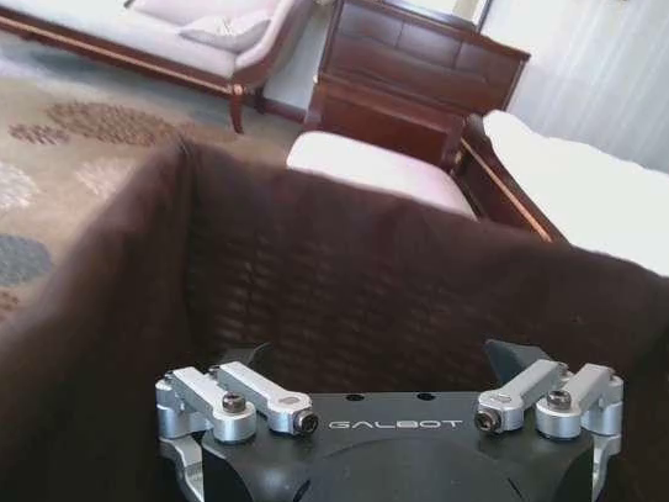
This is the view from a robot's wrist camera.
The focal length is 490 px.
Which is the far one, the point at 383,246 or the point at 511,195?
point at 511,195
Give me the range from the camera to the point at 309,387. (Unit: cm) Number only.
39.9
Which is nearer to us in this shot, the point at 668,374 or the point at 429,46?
point at 668,374
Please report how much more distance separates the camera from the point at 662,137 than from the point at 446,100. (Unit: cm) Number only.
52.4
